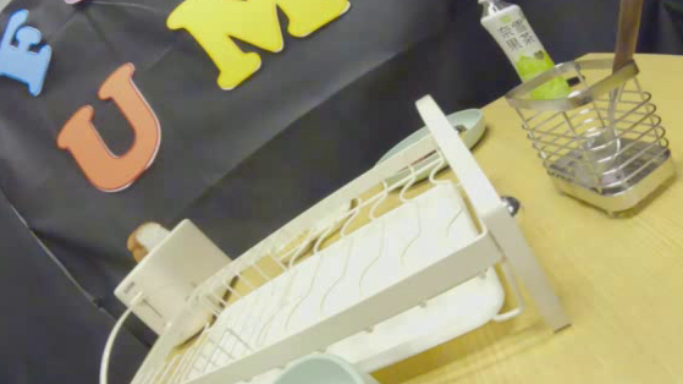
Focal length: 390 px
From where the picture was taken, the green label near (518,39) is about 18 inches away.
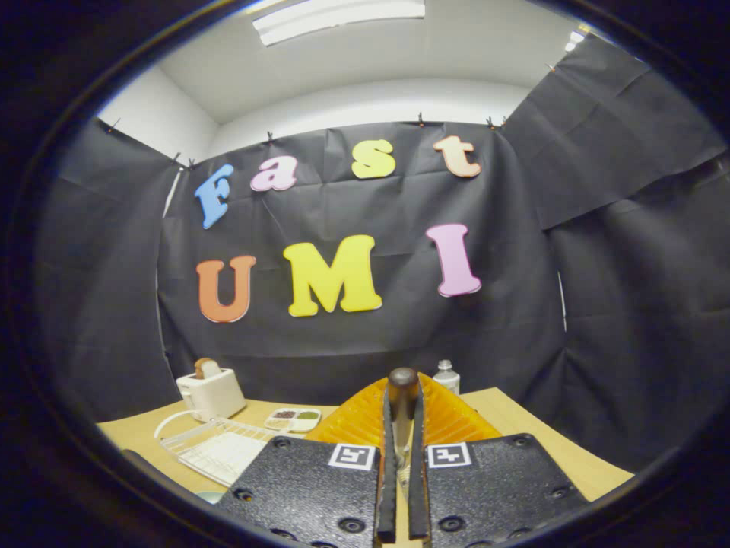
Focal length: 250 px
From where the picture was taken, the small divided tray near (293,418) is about 23 inches away.
